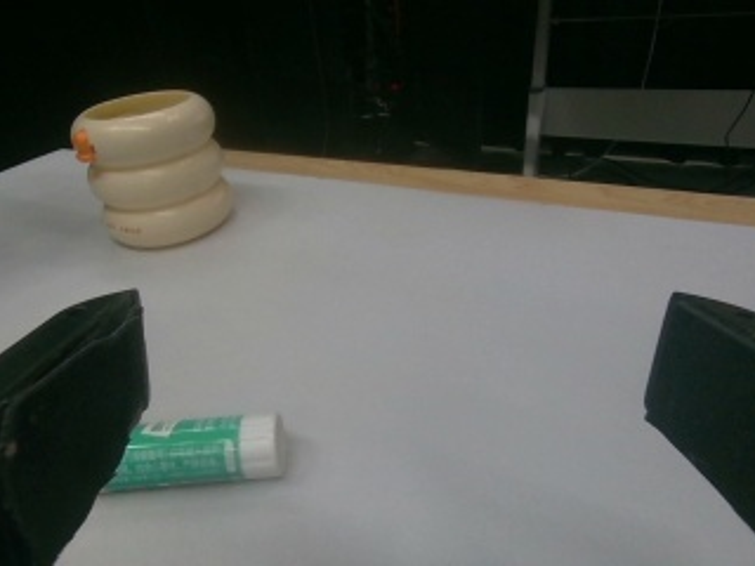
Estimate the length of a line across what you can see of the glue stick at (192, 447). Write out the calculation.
Physical size ≈ 2.4 cm
Endpoints: (190, 421), (196, 484)
Size in the image = √((196 - 190)² + (484 - 421)²) = 63 px
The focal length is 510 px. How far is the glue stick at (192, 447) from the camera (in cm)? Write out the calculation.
Depth = focal length × physical size / size in the image = 510 × 2.4 / 63 = 19.4 cm
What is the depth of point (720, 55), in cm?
141.5
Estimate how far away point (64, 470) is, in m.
0.066
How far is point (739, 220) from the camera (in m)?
0.375
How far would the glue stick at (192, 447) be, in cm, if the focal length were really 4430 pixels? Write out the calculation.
Depth = focal length × physical size / size in the image = 4430 × 2.4 / 63 = 168.8 cm
